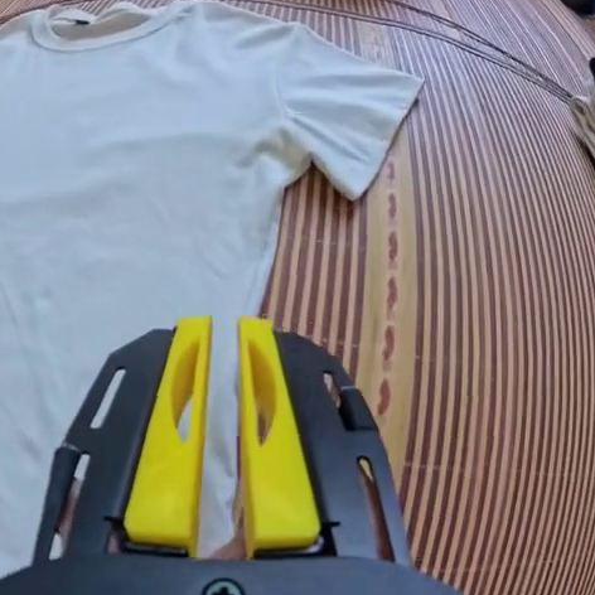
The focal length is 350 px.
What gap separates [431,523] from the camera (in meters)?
0.250

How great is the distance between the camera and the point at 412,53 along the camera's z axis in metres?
0.455

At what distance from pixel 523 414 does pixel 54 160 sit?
528mm

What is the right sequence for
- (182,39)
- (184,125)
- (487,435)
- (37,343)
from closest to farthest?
(37,343) → (487,435) → (184,125) → (182,39)

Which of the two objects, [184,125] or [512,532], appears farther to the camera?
[184,125]

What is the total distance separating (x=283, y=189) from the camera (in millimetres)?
322

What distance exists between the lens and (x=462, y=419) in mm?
282

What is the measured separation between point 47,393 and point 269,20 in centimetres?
53.0

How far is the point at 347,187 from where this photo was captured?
1.068 feet

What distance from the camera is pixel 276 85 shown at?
369 mm

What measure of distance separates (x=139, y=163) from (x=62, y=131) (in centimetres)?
11.4

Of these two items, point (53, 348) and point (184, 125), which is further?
point (184, 125)

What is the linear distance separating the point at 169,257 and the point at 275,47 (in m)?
0.320

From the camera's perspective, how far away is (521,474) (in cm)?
27.5

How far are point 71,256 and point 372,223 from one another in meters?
0.278

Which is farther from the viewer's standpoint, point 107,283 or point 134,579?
point 107,283

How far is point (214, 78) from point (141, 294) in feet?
0.888

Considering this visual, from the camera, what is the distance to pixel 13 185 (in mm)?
282

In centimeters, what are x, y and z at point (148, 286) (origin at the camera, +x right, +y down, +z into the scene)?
(-12.3, -1.1, 27.5)

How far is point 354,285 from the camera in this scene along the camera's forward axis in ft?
1.008

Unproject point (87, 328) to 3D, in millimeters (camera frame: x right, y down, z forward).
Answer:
(-172, 23, 257)

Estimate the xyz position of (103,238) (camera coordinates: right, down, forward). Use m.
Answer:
(-0.170, -0.056, 0.282)

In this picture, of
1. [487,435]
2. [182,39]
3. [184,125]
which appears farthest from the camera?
[182,39]
